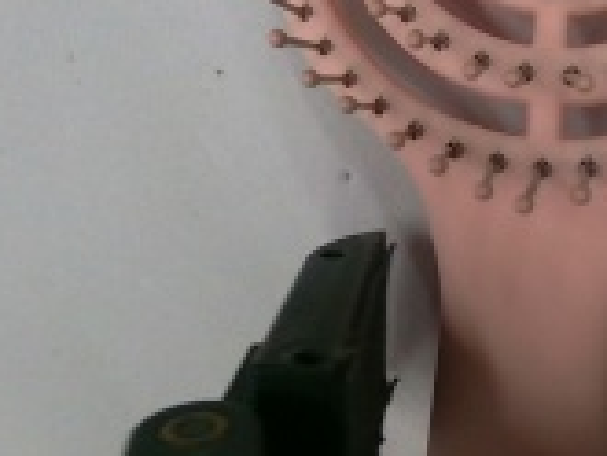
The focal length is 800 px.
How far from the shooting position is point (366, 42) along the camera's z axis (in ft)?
0.27

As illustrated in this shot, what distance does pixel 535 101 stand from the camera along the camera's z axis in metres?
0.07

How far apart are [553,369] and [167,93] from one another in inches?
2.50

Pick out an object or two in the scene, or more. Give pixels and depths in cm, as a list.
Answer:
- pink hairbrush (553, 104): 7.2 cm

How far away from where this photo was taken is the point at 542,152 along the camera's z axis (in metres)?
0.07

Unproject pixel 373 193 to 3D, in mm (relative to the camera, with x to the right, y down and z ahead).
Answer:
(10, -5, 106)

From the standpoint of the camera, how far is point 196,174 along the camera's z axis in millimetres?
112

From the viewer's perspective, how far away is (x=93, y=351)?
0.12 m

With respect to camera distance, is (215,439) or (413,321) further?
(413,321)

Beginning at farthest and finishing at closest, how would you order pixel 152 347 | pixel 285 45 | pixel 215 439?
pixel 152 347 → pixel 285 45 → pixel 215 439

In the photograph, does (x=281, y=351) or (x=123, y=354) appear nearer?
(x=281, y=351)

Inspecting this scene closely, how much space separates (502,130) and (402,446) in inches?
2.02

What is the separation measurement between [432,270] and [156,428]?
0.158 ft

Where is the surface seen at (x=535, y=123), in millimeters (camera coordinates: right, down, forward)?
(22, -10, 72)

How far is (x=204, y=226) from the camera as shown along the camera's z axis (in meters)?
0.11

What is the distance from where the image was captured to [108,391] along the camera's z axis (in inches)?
4.78

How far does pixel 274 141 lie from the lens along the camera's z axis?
0.11 meters
